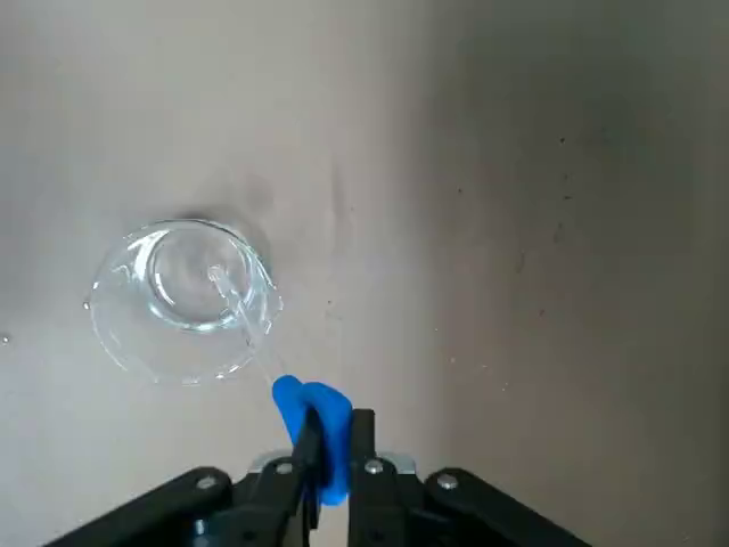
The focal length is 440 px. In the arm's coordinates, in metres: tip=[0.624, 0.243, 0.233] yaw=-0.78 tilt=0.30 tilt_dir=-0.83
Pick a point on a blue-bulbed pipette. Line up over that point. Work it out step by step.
Blue-bulbed pipette: at (309, 401)
Spot straight below the gripper: (277, 307)
Gap right in the picture ≈ -0.012 m, after correcting for the viewing angle (in raw pixels, the point is right of the landing spot)
Gap up in the picture ≈ 0.012 m, after correcting for the viewing angle (in raw pixels, the point is below the landing spot)
Picture right, in the arm's axes = (cos(yaw), sin(yaw)) = (cos(-0.78), sin(-0.78)) = (0.711, -0.703)
Picture up, in the arm's axes = (-sin(yaw), cos(yaw)) = (0.703, 0.711)
Move = gap right × picture right + gap up × picture up = -0.012 × (0.711, -0.703) + 0.012 × (0.703, 0.711) = (0.000, 0.017) m
New position = tip + move = (0.624, 0.243) + (0.000, 0.017) = (0.624, 0.260) m
Length of the move = √(0.000² + 0.017²) = 0.017 m
Lined up before moving (within 0.02 m)? 0.017 < 0.02, so yes
